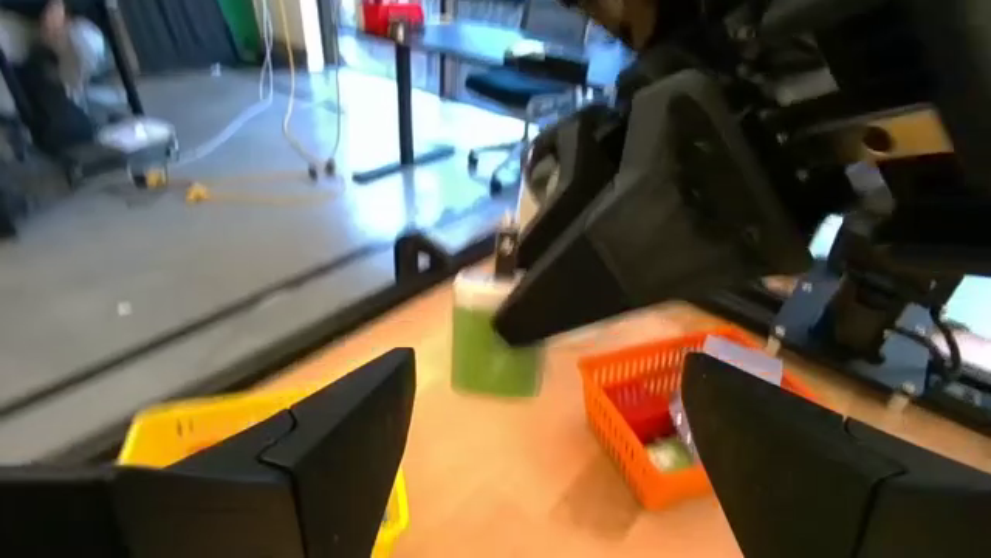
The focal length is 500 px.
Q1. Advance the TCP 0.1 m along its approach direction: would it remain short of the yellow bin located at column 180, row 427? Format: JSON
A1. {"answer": true}

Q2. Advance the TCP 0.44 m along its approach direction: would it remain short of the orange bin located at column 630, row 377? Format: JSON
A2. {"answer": false}

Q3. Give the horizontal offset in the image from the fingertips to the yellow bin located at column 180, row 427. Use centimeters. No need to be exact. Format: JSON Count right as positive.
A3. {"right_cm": -21}

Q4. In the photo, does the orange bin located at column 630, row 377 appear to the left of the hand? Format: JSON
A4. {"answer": false}

